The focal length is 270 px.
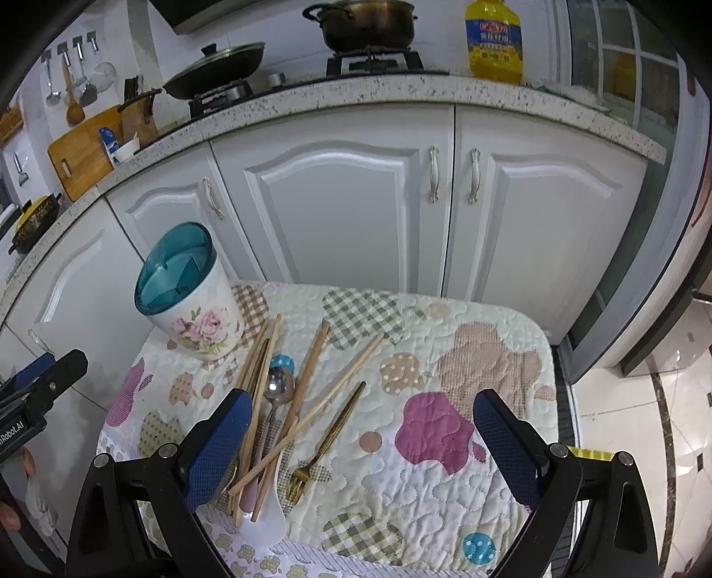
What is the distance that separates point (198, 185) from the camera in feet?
1.525

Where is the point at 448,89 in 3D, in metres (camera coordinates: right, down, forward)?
(0.127, -0.320, 0.272)

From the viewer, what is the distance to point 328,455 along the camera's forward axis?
0.763ft

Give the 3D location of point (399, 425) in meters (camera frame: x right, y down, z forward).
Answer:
(0.039, 0.104, 0.245)

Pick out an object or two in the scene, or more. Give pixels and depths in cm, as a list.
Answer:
- holder [192, 303]: 24.3 cm
- chopsticks [302, 386]: 27.6 cm

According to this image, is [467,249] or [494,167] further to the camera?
[467,249]

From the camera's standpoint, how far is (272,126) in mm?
366

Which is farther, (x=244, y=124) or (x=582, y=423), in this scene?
(x=582, y=423)

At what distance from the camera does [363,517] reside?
7.50 inches

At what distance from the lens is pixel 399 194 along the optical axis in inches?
17.92

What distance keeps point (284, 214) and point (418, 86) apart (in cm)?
35.7

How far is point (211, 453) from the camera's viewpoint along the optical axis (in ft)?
0.238

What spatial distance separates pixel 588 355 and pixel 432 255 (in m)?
0.596

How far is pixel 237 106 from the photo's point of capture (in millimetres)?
318

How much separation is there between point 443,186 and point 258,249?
16.93 inches

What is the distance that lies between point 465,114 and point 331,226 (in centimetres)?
33.3

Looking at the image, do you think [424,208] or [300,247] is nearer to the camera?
[424,208]

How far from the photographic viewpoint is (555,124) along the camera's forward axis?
10.81 inches
